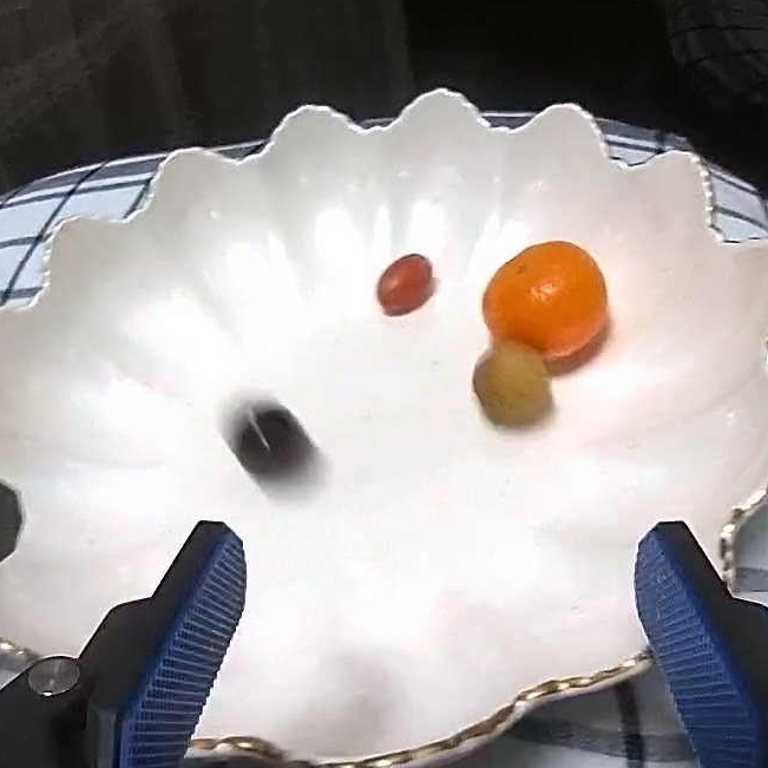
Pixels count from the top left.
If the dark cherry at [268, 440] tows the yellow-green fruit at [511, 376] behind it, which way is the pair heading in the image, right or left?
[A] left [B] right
[A]

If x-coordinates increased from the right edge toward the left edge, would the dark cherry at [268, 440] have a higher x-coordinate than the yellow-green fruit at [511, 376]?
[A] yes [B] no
[A]

